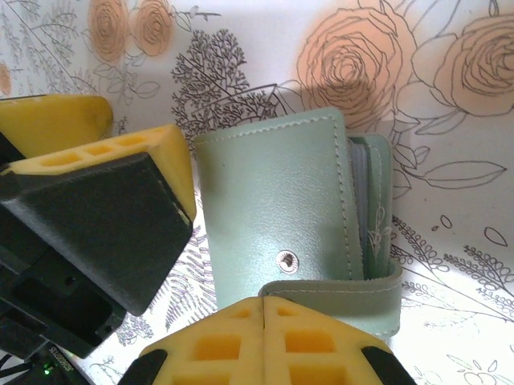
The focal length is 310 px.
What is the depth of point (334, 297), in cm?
9.0
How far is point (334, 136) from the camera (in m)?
0.093
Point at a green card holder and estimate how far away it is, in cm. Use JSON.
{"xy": [279, 200], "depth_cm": 10.8}
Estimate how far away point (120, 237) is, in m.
0.095
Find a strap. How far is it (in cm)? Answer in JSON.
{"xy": [368, 305], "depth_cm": 9.0}
